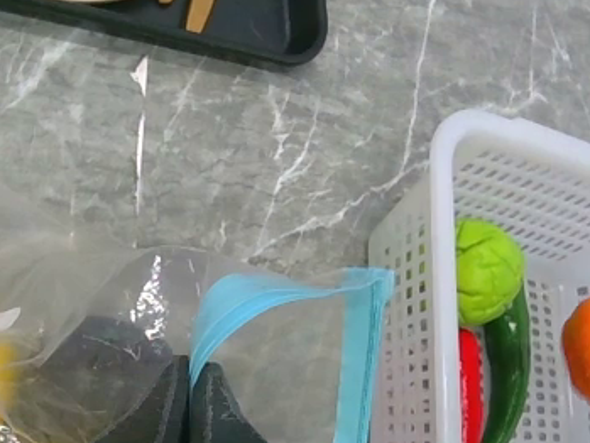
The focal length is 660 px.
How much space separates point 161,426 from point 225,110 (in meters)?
0.33

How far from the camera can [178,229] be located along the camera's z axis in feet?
1.22

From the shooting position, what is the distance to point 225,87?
1.378ft

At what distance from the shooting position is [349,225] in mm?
443

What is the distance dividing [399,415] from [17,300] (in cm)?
21.4

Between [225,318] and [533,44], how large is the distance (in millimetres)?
547

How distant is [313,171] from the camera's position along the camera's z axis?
439mm

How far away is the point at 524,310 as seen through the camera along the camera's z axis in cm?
46.1

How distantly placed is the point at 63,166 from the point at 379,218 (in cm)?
21.5

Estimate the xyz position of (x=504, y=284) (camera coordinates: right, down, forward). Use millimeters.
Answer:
(123, 38, 403)

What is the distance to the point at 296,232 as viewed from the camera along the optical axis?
1.370ft

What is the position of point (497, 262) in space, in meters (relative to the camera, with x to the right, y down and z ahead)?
(0.119, 0.025, 0.403)

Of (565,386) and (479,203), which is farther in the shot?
(565,386)

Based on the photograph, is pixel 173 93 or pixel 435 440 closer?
pixel 435 440

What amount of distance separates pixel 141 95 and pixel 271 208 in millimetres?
102

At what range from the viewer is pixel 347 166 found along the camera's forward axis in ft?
1.50

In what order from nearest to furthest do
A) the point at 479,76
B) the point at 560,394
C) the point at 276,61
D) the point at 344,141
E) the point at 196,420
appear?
the point at 196,420 → the point at 276,61 → the point at 344,141 → the point at 560,394 → the point at 479,76

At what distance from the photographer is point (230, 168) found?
0.41 m

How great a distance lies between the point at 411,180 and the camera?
1.598 feet

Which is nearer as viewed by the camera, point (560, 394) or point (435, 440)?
point (435, 440)

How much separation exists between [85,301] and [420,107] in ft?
0.98

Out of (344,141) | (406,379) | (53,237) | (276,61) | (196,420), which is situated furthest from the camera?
(344,141)

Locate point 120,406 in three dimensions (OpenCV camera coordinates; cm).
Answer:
(-8.5, 9.0, 31.0)
